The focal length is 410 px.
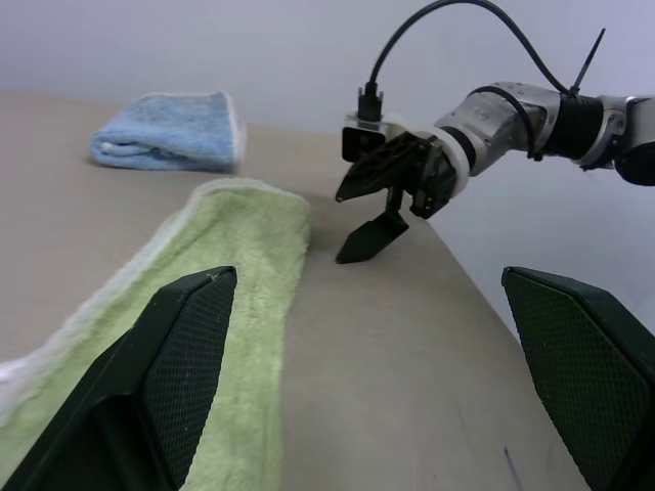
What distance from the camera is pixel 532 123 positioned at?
324 millimetres

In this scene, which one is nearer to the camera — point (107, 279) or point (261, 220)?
point (107, 279)

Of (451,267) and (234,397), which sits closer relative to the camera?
(234,397)

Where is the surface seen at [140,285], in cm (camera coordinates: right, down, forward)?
(-9.7, 2.1, 20.8)

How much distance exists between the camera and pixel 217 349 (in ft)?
0.290

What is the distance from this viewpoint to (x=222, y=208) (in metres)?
0.300

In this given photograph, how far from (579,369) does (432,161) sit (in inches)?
9.33

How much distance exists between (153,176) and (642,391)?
0.389 metres

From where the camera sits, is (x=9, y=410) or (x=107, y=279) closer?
(x=9, y=410)

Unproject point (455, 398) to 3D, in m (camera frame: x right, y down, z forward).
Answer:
(0.063, 0.075, 0.193)

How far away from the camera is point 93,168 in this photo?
14.48 inches

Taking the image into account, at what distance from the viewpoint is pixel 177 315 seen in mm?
70

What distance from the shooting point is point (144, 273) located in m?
0.215

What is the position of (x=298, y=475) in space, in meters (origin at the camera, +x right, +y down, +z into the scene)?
(-0.010, 0.085, 0.146)

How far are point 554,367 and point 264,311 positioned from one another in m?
0.158

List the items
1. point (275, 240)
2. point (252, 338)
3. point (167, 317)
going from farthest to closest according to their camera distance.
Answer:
point (275, 240) → point (252, 338) → point (167, 317)

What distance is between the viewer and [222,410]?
160 mm

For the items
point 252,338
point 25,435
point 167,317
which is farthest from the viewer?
point 252,338

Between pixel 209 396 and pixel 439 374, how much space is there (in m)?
0.152

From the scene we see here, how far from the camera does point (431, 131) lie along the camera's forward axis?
30.1 centimetres

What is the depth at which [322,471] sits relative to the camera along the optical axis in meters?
0.150

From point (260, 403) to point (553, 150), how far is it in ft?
1.053

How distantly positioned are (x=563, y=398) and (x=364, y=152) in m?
0.281
